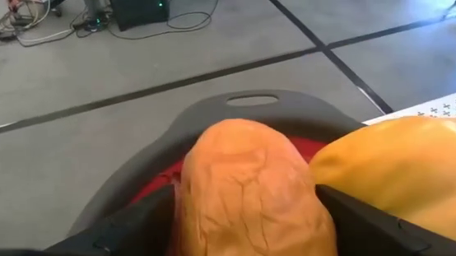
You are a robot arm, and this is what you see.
After a 90-degree clockwise rotation of the image, is the yellow fruit seen at <413, 176> positioned above or below the orange fruit seen at <252, 213>?
=> Below.
Panning a tight window horizontally from the orange fruit seen at <252, 213> toward the yellow fruit seen at <413, 176>: is that a pan to the left or right?
=> Right.
